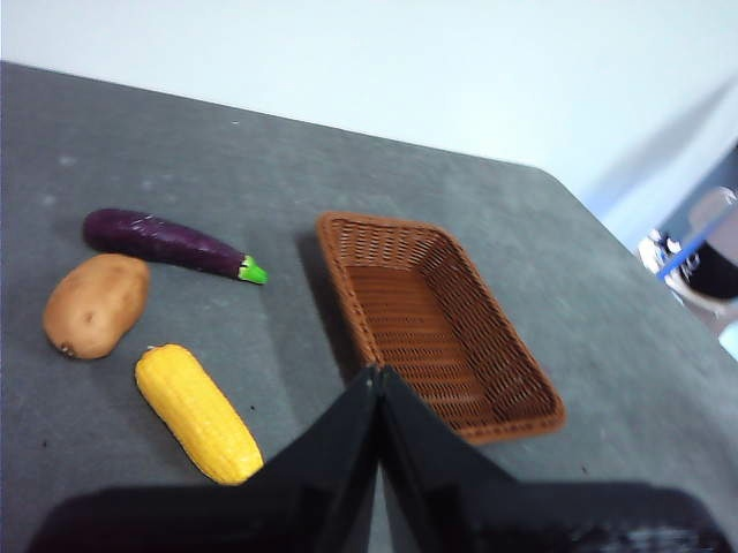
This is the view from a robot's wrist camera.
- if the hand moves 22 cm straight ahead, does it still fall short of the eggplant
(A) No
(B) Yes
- B
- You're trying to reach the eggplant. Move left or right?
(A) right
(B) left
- B
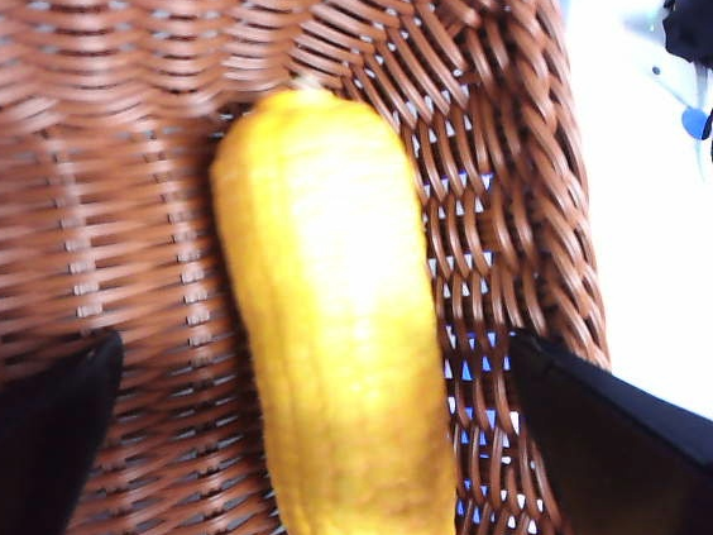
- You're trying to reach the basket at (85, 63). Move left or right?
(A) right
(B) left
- B
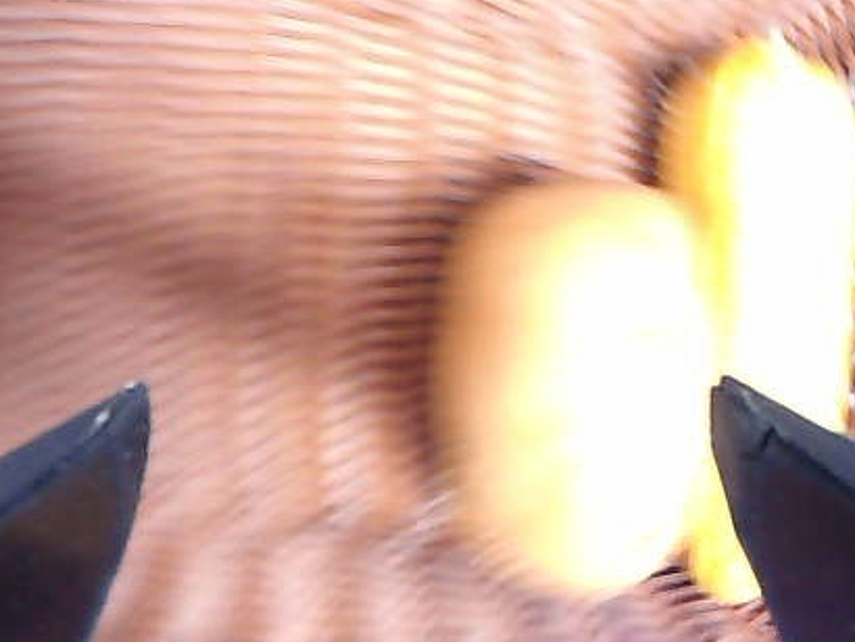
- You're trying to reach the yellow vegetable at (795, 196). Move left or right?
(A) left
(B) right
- B
